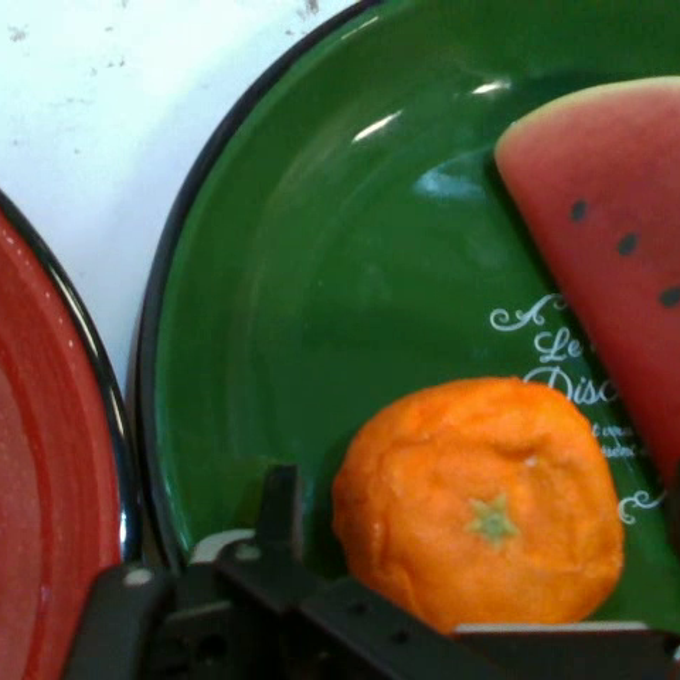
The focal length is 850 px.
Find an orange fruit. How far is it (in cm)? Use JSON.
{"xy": [476, 499], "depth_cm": 16.9}
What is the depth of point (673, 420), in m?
0.212
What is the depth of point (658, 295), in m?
0.212
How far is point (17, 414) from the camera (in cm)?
20.0
